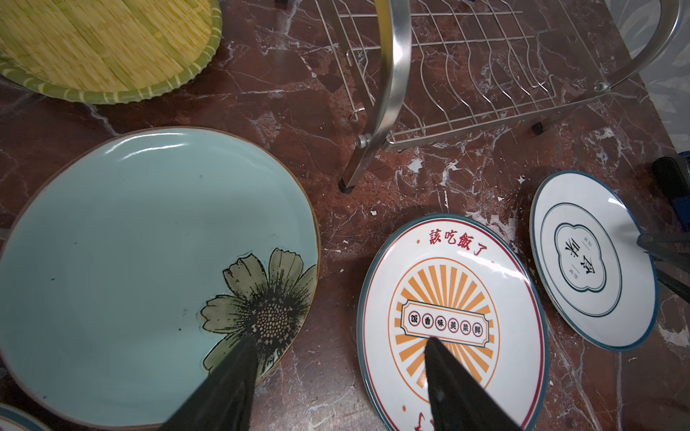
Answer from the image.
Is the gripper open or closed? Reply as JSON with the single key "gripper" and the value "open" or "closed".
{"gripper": "open"}

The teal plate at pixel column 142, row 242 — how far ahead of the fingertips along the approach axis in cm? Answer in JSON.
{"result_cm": 9.5}

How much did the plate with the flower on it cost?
The photo can't tell me what the flower plate cost.

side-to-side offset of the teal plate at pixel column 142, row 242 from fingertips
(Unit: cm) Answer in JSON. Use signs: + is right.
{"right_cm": -15.0}

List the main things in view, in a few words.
Plates, a woven basket, a metal rack

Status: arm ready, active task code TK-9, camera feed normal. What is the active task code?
The active task code is TK-9.

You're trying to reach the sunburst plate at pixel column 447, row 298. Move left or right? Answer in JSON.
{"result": "right"}

